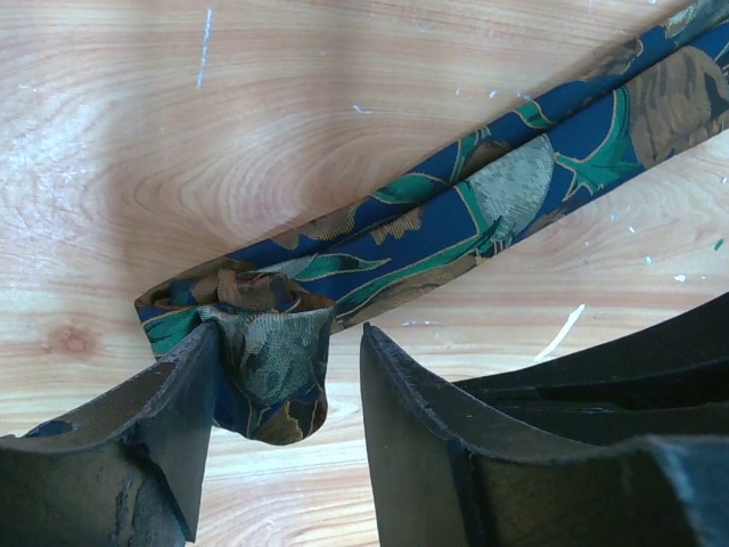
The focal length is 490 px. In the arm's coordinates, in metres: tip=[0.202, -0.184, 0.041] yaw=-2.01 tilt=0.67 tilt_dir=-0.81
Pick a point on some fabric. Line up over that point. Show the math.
Fabric: pixel (682, 68)
Going straight down, the gripper lands at: (290, 335)
Error right in the image ≈ 0.167 m
Error up in the image ≈ 0.089 m
Image right, in the arm's axes = (cos(yaw), sin(yaw)) = (cos(-2.01), sin(-2.01)) = (-0.425, -0.905)
Image up, in the arm's axes = (-sin(yaw), cos(yaw)) = (0.905, -0.425)
Move = error right × image right + error up × image up = 0.167 × (-0.425, -0.905) + 0.089 × (0.905, -0.425) = (0.010, -0.189) m
Goal = tip + move = (0.202, -0.184) + (0.010, -0.189) = (0.212, -0.373) m
Distance to move = √(0.010² + (-0.189)²) = 0.189 m
Lined up before the move (within 0.02 m)? 0.189 ≥ 0.02, so no
